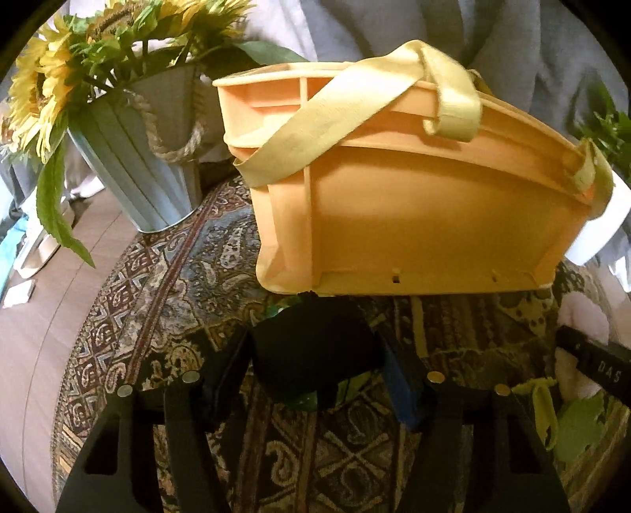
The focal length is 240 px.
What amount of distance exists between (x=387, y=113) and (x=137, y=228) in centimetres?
28.3

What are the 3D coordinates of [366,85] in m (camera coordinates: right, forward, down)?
(0.018, 0.063, -0.061)

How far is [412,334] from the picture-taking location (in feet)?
0.502

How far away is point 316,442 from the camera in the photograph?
0.110 m

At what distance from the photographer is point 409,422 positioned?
0.061m

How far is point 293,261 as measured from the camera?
153mm

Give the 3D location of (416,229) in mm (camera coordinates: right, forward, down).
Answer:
(62, 135, -23)

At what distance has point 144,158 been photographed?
0.519 feet

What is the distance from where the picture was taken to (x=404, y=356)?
0.082 metres

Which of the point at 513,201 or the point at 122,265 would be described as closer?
the point at 513,201

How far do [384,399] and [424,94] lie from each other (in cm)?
15.4

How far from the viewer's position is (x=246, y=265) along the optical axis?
0.195m

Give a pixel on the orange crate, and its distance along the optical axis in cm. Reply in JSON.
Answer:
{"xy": [414, 205], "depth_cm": 12.1}

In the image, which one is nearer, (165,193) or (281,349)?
(281,349)

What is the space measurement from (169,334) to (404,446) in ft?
0.576

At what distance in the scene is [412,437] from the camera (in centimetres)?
10.8

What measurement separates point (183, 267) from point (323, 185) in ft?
0.495

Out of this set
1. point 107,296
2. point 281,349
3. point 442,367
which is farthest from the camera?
point 107,296
